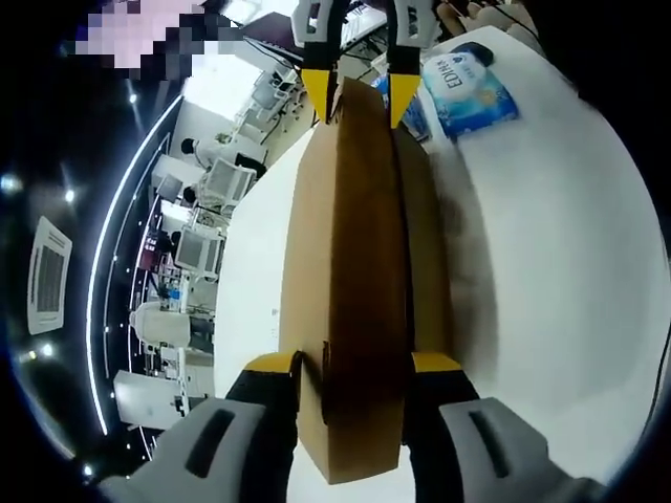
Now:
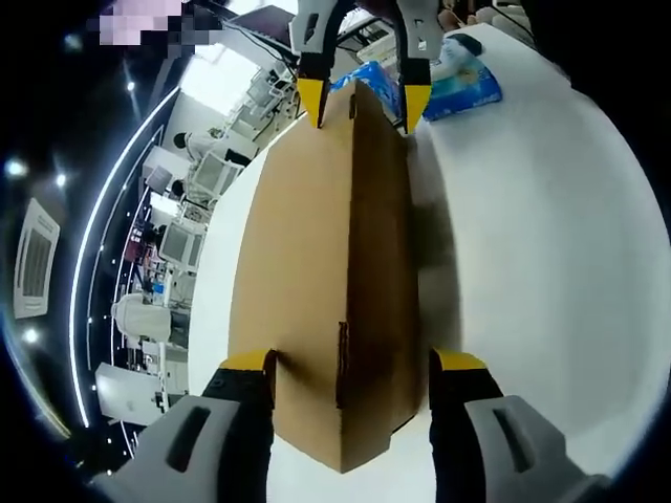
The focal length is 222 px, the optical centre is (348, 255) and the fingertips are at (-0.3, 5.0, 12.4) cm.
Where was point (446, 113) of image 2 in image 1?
[466, 131]
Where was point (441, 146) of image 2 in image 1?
[466, 164]
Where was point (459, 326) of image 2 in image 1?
[496, 328]
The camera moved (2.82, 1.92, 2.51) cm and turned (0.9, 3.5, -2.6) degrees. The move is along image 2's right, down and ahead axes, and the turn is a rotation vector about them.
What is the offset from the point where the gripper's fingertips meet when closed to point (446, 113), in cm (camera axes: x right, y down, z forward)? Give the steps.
In image 1: (466, 131)
Lens distortion: too large to triangulate
Estimated depth ≈ 19.3 cm
Right of the camera ≈ 10.9 cm
Down from the camera ≈ -15.8 cm
From the fingertips = (right, down, depth) - fingertips = (10.9, -15.8, 19.3) - (-0.3, 5.0, 12.4) = (11.2, -20.8, 6.9) cm
If I closed now, would that point be between the fingertips? no
